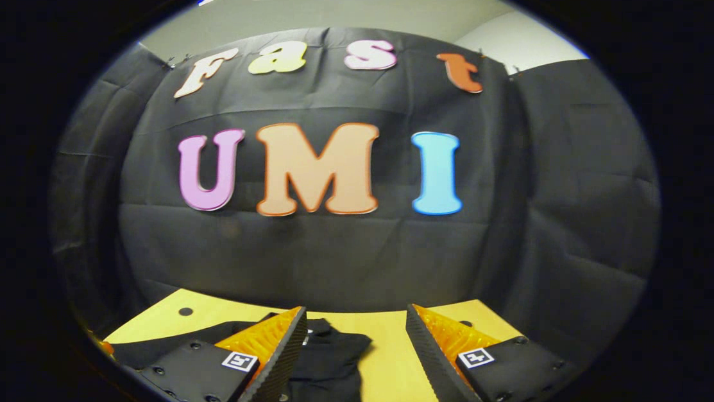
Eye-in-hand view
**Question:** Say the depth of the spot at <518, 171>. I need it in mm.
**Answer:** 693

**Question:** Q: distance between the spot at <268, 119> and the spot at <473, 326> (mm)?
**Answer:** 943

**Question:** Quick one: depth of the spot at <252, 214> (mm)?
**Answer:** 576

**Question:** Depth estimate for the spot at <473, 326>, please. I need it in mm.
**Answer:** 439

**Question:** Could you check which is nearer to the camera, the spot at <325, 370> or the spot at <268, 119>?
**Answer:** spot at <325, 370>

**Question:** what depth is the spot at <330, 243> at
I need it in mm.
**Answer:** 599

